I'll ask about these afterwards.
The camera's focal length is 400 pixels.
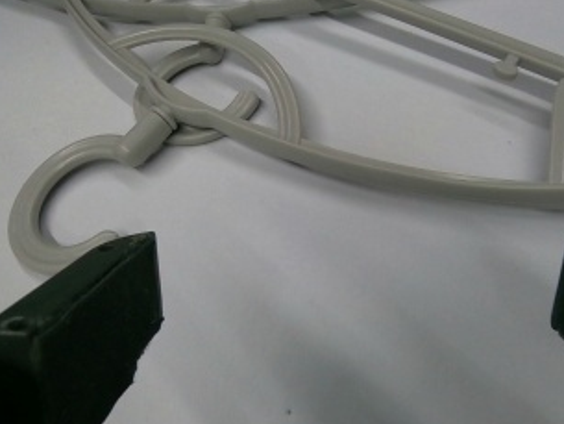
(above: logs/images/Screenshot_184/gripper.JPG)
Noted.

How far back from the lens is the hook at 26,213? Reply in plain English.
The camera is 0.178 m from the hook at 26,213.
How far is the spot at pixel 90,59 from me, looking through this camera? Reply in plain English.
0.238 m, roughly.
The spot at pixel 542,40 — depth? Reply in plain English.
It's roughly 0.190 m from the lens.
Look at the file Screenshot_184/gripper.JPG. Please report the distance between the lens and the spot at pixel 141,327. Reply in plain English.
Roughly 0.083 m.
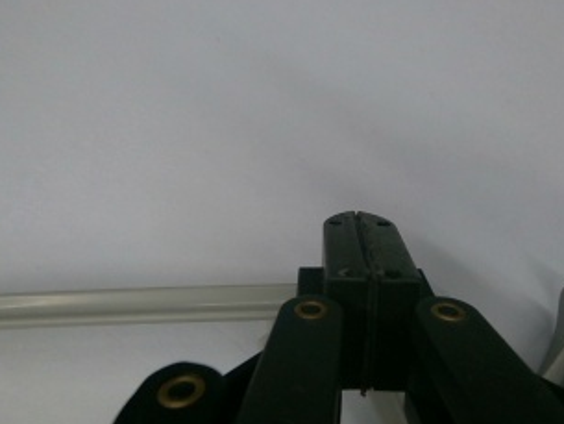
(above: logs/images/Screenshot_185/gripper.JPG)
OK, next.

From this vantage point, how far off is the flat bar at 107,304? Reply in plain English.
Looks like 0.141 m.
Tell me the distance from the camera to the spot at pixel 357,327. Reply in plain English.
0.077 m.
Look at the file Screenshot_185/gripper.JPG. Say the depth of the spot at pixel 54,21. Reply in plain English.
Approximately 0.204 m.
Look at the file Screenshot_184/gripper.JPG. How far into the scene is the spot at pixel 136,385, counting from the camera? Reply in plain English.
Looks like 0.136 m.
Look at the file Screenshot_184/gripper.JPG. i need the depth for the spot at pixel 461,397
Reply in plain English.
That's 0.117 m.
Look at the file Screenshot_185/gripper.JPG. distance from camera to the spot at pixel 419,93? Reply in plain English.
Estimated at 0.169 m.
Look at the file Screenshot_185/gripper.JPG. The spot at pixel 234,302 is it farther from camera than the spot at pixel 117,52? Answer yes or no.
no
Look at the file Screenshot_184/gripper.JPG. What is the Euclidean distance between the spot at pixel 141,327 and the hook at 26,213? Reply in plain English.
Somewhere around 0.126 m.
